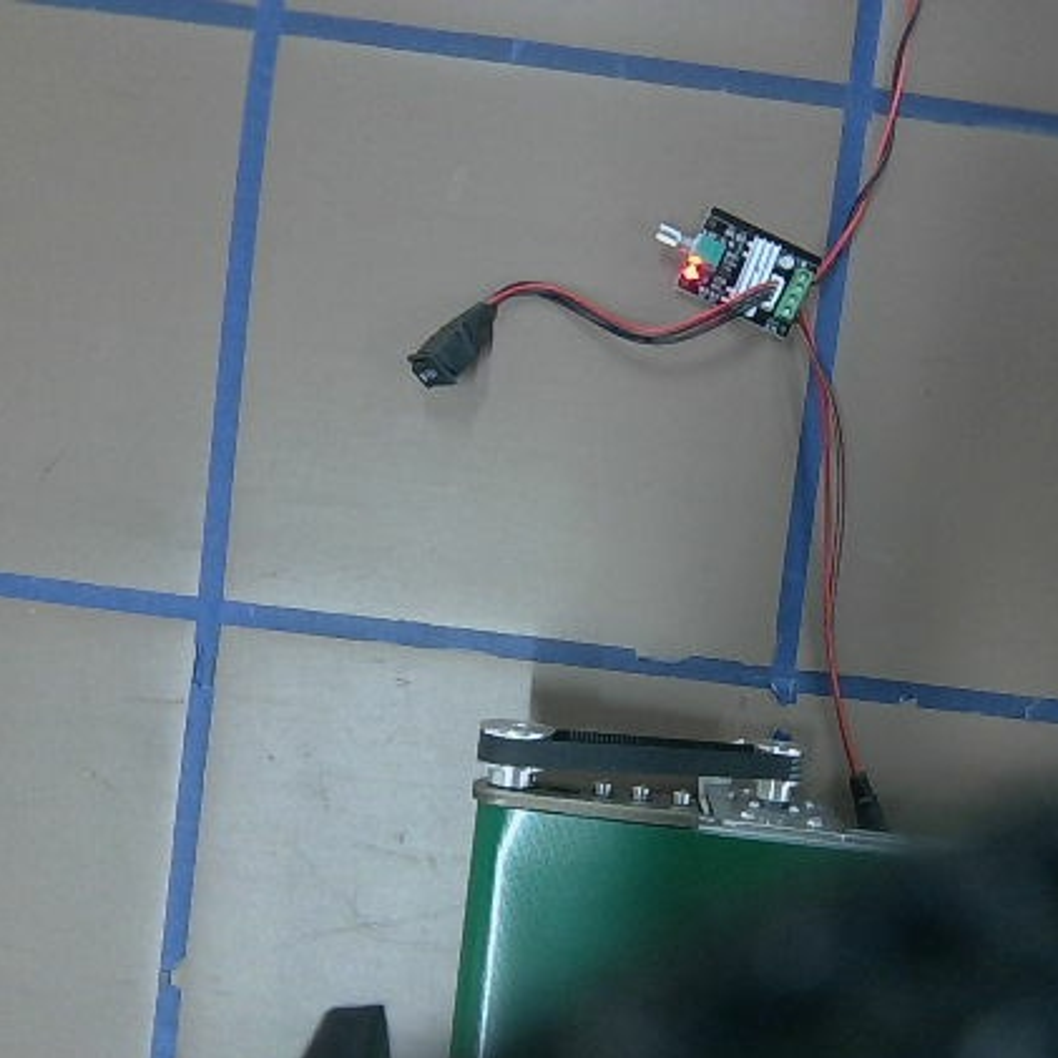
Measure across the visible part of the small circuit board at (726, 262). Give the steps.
Real size ≈ 5.5 cm
Edges: (681, 241), (806, 300)
Apparent size = √((806 - 681)² + (300 - 241)²) = 138 px
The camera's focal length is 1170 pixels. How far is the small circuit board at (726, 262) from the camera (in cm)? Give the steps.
Distance from the camera = focal length · real size / apparent size = 1170 · 5.5 / 138 = 46.6 cm
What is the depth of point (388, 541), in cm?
47.8
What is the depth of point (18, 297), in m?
0.469
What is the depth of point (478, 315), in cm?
46.7
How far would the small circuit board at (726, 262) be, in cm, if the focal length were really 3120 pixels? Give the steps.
Distance from the camera = focal length · real size / apparent size = 3120 · 5.5 / 138 = 124.3 cm
